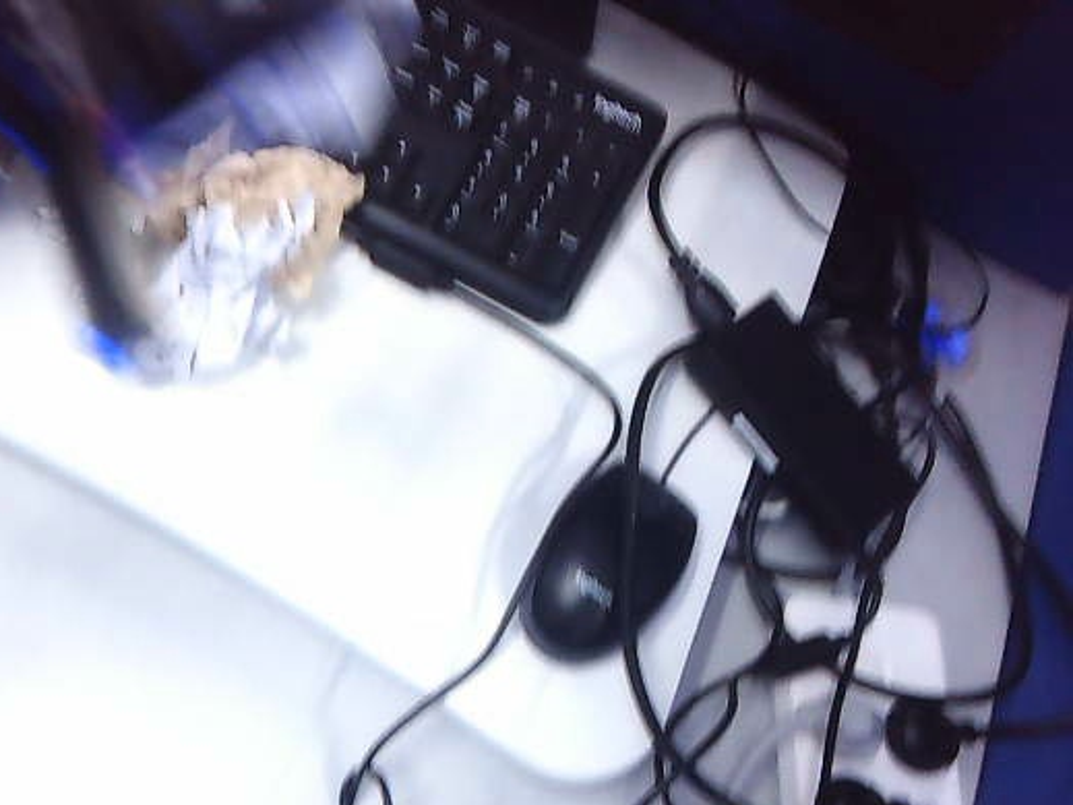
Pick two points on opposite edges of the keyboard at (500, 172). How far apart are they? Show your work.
True size ≈ 13.1 cm
Edges: (392, 118), (608, 226)
Apparent size = √((608 - 392)² + (226 - 118)²) = 241 px
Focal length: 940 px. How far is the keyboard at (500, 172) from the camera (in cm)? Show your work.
Distance = focal length × true size / apparent size = 940 × 13.1 / 241 = 51.1 cm
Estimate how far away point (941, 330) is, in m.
0.631
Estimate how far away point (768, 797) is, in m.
0.476
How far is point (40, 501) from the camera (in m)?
0.468
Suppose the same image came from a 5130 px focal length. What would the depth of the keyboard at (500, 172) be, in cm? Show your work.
Distance = focal length × true size / apparent size = 5130 × 13.1 / 241 = 278.9 cm
